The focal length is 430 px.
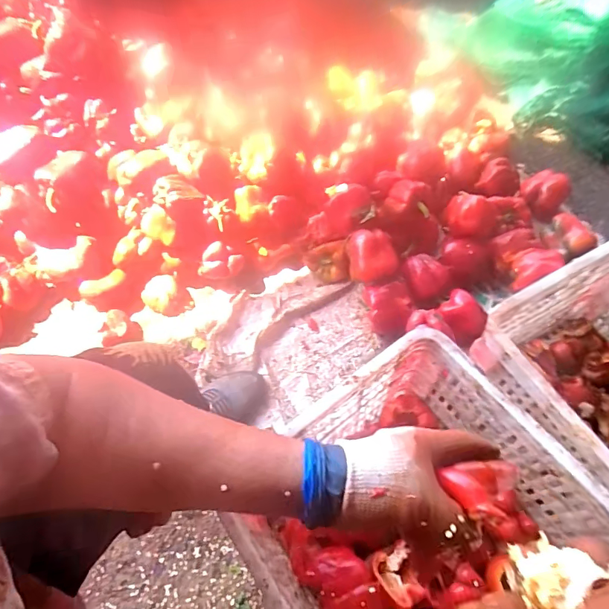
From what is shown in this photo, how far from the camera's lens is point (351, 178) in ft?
2.939

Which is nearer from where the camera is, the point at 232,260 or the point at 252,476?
the point at 252,476

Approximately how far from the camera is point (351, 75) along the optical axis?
104.2cm

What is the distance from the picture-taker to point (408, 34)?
102.6 cm

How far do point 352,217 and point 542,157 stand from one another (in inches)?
23.69

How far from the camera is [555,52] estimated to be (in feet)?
3.539

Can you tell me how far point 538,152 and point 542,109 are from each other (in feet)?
0.413

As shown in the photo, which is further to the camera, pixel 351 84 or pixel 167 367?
pixel 351 84

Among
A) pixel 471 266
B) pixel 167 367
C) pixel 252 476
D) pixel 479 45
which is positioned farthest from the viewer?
pixel 479 45

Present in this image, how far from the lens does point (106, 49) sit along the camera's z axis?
2.860 ft

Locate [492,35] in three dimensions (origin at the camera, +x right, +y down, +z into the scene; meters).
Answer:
(0.484, -0.694, 1.098)

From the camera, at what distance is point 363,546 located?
2.089 ft

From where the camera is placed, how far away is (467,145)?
3.284 feet

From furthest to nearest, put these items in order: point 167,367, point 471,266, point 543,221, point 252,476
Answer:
1. point 543,221
2. point 471,266
3. point 167,367
4. point 252,476

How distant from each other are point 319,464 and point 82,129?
943 mm

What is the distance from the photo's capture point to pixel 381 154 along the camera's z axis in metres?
0.882

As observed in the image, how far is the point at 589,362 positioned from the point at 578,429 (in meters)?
0.345

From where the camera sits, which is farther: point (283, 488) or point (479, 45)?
point (479, 45)

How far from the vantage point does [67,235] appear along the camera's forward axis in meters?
0.881

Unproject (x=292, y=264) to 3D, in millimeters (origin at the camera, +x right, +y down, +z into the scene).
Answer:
(-25, -88, 937)

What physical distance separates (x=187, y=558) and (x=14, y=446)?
566 mm

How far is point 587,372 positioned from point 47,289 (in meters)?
1.090

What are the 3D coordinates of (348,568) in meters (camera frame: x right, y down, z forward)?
(0.060, 0.360, 0.582)
